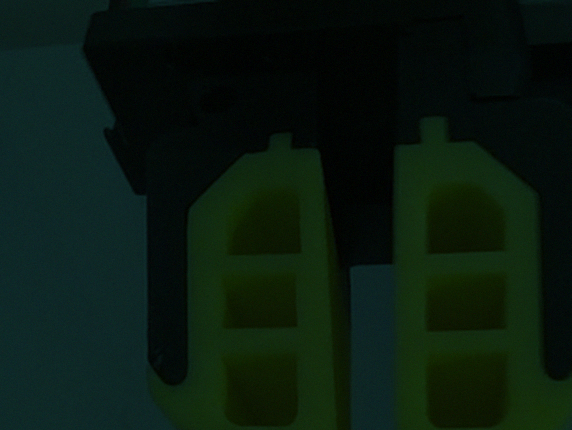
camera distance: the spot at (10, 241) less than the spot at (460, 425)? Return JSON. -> {"result": false}
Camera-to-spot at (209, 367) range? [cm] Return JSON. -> {"result_cm": 10.2}
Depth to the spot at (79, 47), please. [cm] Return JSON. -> {"result_cm": 68.6}
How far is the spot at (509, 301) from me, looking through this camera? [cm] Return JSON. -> {"result_cm": 9.8}
